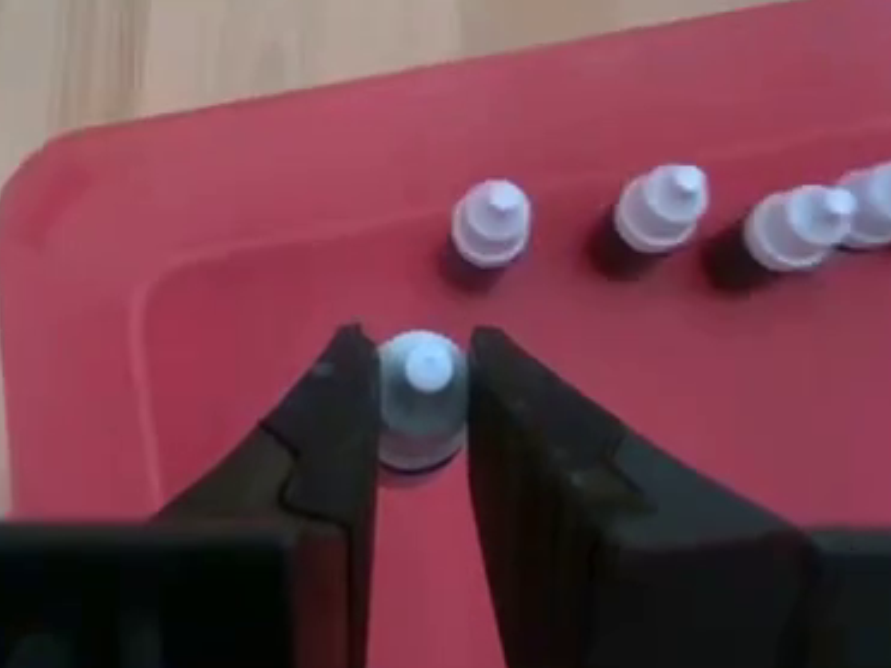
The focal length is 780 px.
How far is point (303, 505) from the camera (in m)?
0.062
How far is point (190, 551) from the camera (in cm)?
3.5
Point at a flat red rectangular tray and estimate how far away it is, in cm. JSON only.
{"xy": [183, 301], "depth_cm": 20.8}
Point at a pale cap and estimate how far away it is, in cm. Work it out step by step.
Location: (419, 397)
Edges: (422, 330), (422, 472)
Size in the image = 472 - 330 = 142 px
True size ~ 1.9 cm
Depth = focal length * true size / size in the image = 780 * 1.9 / 142 = 10.4 cm
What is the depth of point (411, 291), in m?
0.209
